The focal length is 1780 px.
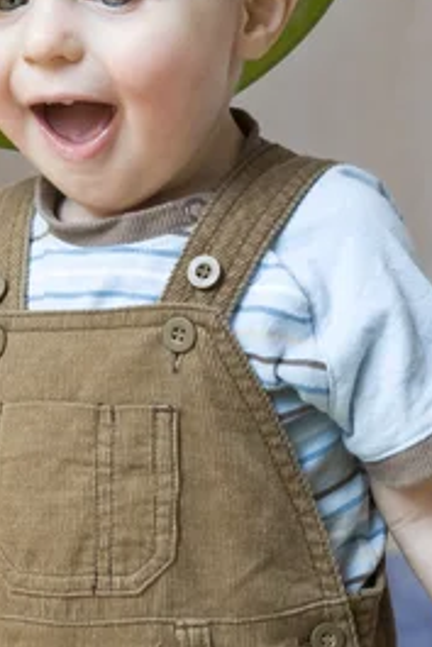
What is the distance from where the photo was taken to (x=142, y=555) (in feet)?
2.74

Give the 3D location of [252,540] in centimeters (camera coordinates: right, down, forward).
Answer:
(2, 10, 84)

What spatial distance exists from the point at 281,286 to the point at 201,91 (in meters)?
0.10

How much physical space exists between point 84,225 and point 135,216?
0.09ft

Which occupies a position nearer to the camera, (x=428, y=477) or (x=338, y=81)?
(x=428, y=477)

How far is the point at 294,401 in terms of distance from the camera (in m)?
0.86

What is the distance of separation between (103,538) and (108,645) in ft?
0.17

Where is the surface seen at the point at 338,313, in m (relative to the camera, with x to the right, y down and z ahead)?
(0.06, 0.00, 0.85)

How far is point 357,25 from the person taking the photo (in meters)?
2.60

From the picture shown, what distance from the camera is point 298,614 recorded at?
2.80 feet

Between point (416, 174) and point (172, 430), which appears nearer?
point (172, 430)

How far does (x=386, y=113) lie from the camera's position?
8.60 ft

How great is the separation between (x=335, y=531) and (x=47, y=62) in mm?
267

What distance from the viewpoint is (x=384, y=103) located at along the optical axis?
262cm

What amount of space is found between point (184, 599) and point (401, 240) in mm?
203

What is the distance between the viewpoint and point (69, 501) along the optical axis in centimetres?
84

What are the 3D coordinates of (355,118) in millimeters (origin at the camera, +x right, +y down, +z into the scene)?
(202, -299, 2621)

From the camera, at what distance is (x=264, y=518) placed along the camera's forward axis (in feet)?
2.77

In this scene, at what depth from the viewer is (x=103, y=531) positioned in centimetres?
83

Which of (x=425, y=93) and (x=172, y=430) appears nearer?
(x=172, y=430)

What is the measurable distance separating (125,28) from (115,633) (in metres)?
0.28
